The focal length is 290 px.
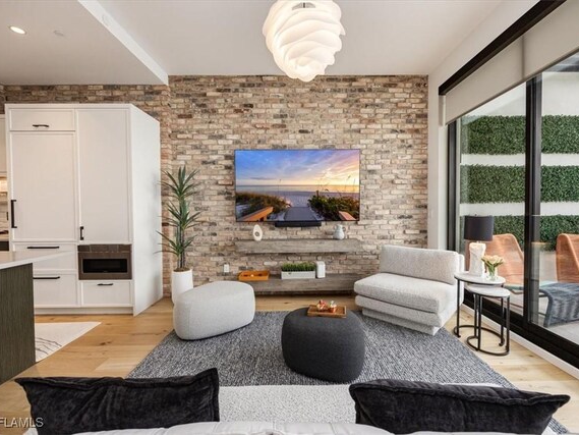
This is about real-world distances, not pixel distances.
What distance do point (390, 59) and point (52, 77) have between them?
4.48 metres

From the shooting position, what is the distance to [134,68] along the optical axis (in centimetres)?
365

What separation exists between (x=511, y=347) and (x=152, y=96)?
5.27 meters

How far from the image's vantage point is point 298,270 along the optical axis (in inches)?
160

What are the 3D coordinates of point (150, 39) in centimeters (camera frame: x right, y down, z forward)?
(-158, -202, 330)

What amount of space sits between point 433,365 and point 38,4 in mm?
4470

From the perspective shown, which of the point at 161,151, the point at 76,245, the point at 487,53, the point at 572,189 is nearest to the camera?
the point at 572,189

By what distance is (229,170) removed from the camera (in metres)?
4.26

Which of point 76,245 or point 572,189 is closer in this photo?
point 572,189

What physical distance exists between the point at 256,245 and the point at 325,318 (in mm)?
1902

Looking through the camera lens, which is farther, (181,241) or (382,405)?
(181,241)

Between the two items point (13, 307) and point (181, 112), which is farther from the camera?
point (181, 112)

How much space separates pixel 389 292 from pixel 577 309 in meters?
1.50

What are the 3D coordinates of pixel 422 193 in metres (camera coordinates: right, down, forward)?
(2.01, -0.37, 4.23)

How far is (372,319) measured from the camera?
322 cm

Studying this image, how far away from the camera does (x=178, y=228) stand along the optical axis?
404cm

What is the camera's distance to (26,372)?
2466mm

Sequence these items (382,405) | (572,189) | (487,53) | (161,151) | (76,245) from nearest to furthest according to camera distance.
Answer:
(382,405)
(572,189)
(487,53)
(76,245)
(161,151)

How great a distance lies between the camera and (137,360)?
2.54 metres

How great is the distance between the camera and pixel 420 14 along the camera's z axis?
2.81 m

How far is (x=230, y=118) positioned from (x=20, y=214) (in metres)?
2.81

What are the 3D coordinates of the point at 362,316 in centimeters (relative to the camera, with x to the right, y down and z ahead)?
(87, 116, 332)

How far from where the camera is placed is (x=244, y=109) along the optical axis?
13.8 ft
